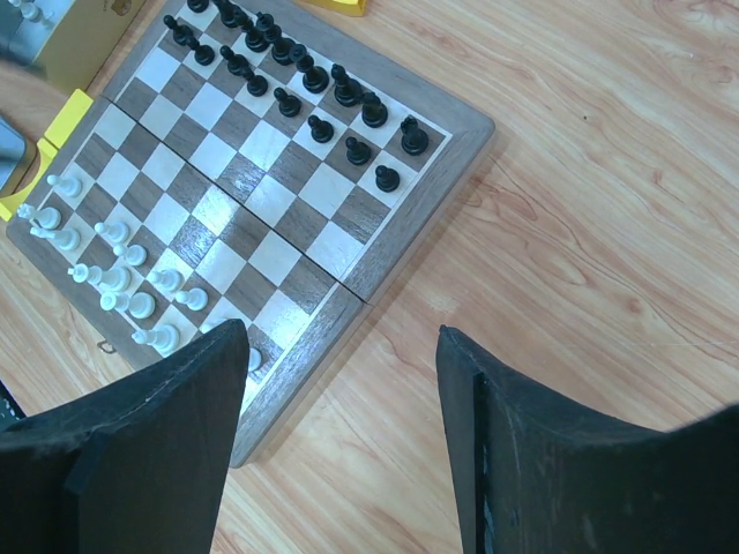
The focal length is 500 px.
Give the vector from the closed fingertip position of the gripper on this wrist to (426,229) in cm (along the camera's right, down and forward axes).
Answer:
(4.6, -4.9, 17.8)

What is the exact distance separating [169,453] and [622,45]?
1.207ft

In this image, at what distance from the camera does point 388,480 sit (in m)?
0.327

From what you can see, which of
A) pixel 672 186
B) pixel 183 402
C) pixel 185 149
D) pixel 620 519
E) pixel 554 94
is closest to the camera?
pixel 620 519

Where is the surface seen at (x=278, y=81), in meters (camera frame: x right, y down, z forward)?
(-0.067, -0.144, 0.362)

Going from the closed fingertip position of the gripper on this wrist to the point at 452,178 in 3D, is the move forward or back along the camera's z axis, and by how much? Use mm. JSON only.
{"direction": "forward", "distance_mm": 170}

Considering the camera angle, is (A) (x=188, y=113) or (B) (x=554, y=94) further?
(A) (x=188, y=113)

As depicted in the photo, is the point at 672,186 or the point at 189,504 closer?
the point at 189,504

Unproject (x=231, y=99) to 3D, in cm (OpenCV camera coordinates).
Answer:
(-10.4, -13.4, 37.0)

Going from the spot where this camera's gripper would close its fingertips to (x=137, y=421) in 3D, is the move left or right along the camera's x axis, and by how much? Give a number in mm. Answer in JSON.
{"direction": "left", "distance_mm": 27}

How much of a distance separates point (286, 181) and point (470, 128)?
0.130 metres

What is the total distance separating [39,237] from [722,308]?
19.36 inches

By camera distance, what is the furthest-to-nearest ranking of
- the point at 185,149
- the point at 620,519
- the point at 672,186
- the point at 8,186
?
the point at 8,186 → the point at 185,149 → the point at 672,186 → the point at 620,519

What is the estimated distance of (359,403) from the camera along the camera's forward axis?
1.111 feet

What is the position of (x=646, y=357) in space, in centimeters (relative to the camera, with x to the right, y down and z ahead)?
(16.7, 4.8, 30.1)

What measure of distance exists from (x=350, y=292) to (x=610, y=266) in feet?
0.541

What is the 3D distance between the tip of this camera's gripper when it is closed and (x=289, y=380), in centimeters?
18.9

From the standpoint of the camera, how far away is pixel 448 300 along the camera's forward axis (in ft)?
1.097

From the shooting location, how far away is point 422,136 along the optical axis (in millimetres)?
322

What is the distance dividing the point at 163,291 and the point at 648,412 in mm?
331

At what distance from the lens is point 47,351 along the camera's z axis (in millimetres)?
409

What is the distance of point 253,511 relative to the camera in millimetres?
346

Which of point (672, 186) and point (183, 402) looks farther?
point (672, 186)

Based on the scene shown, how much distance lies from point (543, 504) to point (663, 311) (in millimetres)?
284

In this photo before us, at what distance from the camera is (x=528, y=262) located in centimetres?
32.5

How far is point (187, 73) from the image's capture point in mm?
384

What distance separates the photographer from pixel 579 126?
0.330 metres
